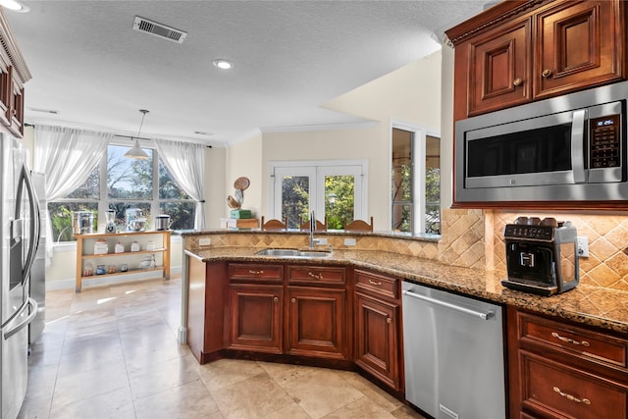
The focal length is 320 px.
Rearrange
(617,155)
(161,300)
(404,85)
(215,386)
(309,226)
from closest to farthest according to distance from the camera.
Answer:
(617,155), (215,386), (309,226), (161,300), (404,85)

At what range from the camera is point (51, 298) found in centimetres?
458

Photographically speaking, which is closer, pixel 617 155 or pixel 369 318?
pixel 617 155

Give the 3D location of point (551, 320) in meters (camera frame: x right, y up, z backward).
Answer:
(1.06, -0.49, -1.42)

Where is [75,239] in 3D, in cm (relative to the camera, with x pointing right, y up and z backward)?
(-403, -51, -539)

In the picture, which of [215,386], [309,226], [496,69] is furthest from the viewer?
[309,226]

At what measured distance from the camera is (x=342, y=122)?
5121 millimetres

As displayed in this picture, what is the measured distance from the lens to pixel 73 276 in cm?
524

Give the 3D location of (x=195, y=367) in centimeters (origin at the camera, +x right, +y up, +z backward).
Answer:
(-99, -133, -268)

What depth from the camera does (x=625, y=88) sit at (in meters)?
1.35

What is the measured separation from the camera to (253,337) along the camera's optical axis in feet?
8.95

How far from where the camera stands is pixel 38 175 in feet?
10.7

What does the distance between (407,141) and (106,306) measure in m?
5.41

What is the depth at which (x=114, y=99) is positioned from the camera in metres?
3.91

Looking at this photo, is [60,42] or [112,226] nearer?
[60,42]

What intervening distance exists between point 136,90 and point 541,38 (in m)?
3.77

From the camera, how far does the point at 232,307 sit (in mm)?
2727

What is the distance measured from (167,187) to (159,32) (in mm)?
4267

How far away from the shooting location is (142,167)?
5961 millimetres

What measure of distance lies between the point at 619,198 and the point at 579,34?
0.79m

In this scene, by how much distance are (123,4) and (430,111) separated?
5289mm

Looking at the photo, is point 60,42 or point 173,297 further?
point 173,297

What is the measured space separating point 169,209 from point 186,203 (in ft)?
1.14
